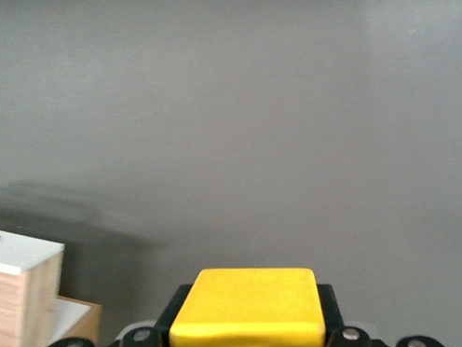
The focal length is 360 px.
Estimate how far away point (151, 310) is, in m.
0.605
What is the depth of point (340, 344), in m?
0.109
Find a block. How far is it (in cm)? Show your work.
Pixel: (247, 330)
Edge pixels: (169, 335), (324, 335)
Size in pixels = 324 - 169 = 155 px
Real size ≈ 5.0 cm
Depth = focal length · real size / size in pixels = 360 · 5.0 / 155 = 11.6 cm
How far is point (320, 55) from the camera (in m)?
0.513
